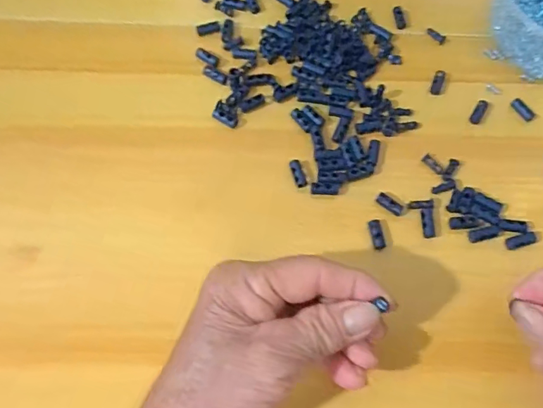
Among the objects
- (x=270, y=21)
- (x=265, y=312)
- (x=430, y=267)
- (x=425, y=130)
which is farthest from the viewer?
(x=270, y=21)

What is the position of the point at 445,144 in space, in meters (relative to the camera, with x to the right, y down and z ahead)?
(0.121, -0.041, 0.321)

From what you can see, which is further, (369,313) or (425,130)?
(425,130)

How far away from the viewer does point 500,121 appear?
329 mm

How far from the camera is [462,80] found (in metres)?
0.344

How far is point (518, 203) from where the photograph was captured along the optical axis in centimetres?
30.5

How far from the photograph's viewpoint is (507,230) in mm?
294

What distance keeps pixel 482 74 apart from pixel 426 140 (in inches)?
3.10

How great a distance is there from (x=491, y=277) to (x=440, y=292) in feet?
0.109

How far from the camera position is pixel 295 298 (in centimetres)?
22.5

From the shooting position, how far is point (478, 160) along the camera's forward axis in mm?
316

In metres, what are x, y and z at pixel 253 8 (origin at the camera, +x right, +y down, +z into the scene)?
(-0.014, -0.155, 0.370)

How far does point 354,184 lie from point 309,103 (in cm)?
6.9

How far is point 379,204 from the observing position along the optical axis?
0.304m

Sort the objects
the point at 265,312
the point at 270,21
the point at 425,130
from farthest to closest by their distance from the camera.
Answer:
the point at 270,21 > the point at 425,130 > the point at 265,312

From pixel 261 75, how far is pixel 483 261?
0.198 m

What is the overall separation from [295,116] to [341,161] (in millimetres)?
47

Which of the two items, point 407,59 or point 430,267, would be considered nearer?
point 430,267

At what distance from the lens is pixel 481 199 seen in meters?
0.299

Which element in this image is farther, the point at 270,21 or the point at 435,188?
the point at 270,21

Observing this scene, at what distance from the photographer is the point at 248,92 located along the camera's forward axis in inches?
13.28

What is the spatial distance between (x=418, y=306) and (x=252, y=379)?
0.426 ft

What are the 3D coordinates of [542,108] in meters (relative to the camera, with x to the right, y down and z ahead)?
(0.197, -0.069, 0.333)
